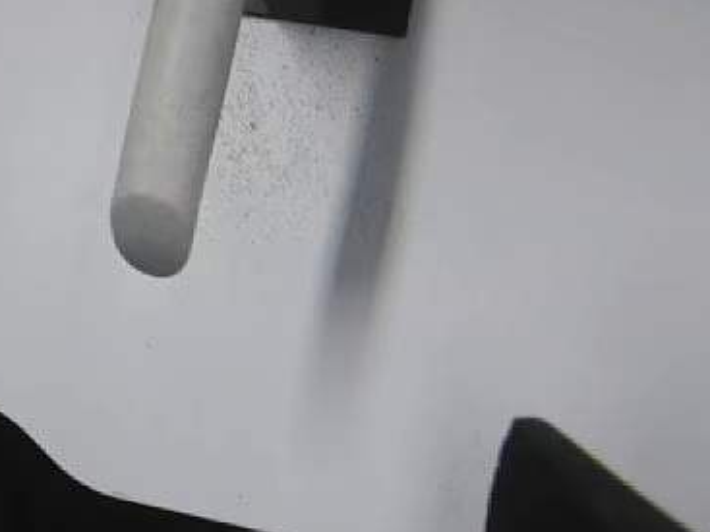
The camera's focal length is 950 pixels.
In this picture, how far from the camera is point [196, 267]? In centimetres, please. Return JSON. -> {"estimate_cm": 34.6}
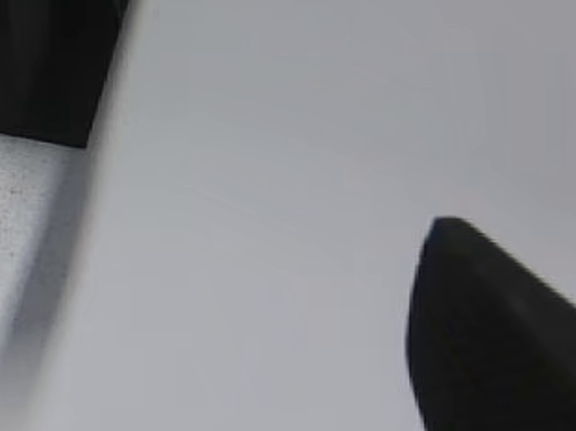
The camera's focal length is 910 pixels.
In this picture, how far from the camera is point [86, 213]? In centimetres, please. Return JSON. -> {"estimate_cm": 38.7}
